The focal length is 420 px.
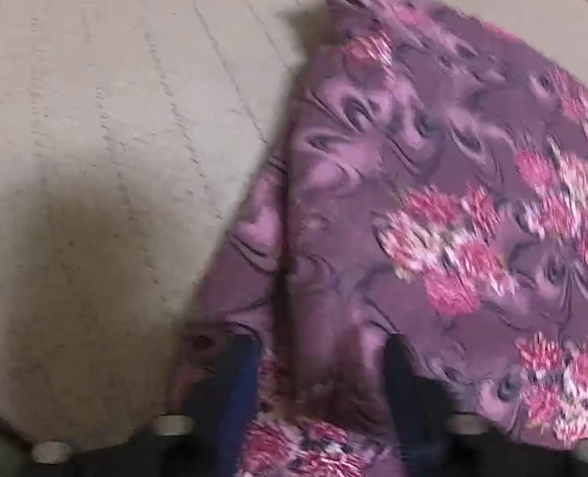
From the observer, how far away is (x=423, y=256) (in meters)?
0.17

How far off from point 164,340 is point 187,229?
4.7 centimetres

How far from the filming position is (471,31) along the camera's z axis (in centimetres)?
22.9

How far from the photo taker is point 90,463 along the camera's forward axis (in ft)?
0.22

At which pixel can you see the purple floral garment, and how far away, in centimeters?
(491,215), 18.7 centimeters

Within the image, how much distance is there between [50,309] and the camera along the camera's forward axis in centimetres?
14.6

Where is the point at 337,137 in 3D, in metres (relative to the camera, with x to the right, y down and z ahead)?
(0.019, -0.045, 0.180)

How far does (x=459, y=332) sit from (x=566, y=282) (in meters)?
0.08

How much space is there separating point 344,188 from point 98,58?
152 mm

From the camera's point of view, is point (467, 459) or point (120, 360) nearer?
point (467, 459)

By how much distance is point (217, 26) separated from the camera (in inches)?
8.51

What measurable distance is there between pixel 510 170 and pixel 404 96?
70 mm

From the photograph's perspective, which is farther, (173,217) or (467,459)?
(173,217)

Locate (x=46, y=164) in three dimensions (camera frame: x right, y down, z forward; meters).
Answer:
(-0.117, -0.034, 0.169)

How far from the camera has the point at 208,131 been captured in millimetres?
189

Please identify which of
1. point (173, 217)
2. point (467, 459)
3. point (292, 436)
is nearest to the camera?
point (467, 459)

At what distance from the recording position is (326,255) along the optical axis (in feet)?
0.51

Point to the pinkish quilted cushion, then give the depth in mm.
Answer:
(52, 108), 179 mm

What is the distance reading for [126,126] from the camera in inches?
7.17
